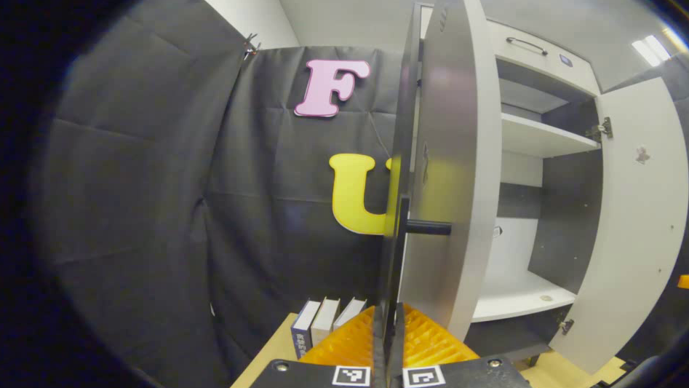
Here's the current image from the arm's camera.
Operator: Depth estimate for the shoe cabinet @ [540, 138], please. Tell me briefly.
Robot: I'd estimate 40.1 centimetres.
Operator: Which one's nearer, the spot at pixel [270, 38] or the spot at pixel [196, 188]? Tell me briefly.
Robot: The closer one is the spot at pixel [196, 188].
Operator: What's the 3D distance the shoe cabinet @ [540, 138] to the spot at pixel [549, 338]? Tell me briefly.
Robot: I get 67.3 centimetres.
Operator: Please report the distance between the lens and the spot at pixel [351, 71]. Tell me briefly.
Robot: Roughly 90.2 centimetres from the viewpoint.
